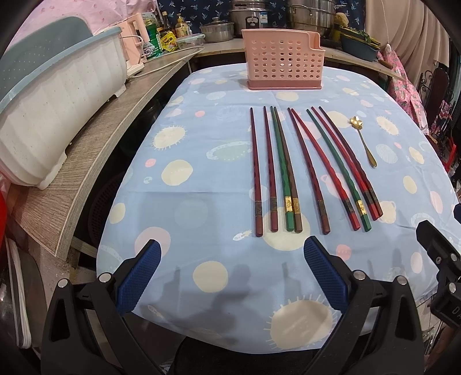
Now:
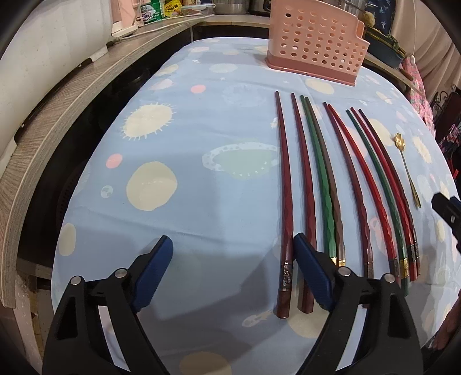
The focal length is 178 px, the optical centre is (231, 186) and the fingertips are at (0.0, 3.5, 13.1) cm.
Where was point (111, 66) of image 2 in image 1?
[137, 101]
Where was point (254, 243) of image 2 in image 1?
[236, 192]
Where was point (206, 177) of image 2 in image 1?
[209, 163]
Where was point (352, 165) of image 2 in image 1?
[304, 144]
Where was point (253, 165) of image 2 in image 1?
[236, 153]
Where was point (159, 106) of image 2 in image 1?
[175, 128]
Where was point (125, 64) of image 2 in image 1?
[146, 100]
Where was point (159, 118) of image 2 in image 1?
[176, 135]
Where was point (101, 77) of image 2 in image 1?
[133, 110]
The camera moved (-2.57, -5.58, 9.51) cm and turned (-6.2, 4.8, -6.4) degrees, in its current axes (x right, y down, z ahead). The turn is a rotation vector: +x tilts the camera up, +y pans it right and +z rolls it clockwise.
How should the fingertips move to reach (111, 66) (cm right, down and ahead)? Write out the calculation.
Same point in image 1: (137, 101)
Lens distortion: too large to triangulate
Depth: about 15.0 cm
Right of the camera: about -15.7 cm
Down from the camera: about -15.7 cm
From the fingertips = (right, down, depth) - fingertips = (-15.7, -15.7, 15.0) - (0.0, 3.5, 13.1) = (-15.7, -19.2, 1.9) cm
Between the fingers? no
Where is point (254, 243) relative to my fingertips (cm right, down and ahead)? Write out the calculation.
Same point in image 1: (236, 192)
Lens distortion: small
Without the rotation = (236, 192) rotated by (6.2, -4.8, 6.4) degrees = (221, 172)
Parallax in y = 172 - 243 = -71 px
Pixels from centre = 172 - 186 = -14 px
Depth = (focal length * move down - pixels from centre * move ahead) / parallax = (178 * (-5.58) - (-14) * 9.51) / (-71) = (-993.24 - (-133.14)) / (-71) = -860.1 / (-71) = 12.1 cm
Right of the camera = (x - centre x) * depth / focal length = (254 - 231) * 12.1 / 178 = 1.6 cm
Down from the camera = (y - centre y) * depth / focal length = (243 - 186) * 12.1 / 178 = 3.9 cm
From the fingertips = (right, down, depth) - fingertips = (1.6, 3.9, 12.1) - (0.0, 3.5, 13.1) = (1.6, 0.4, -1.0) cm
Between the fingers? yes
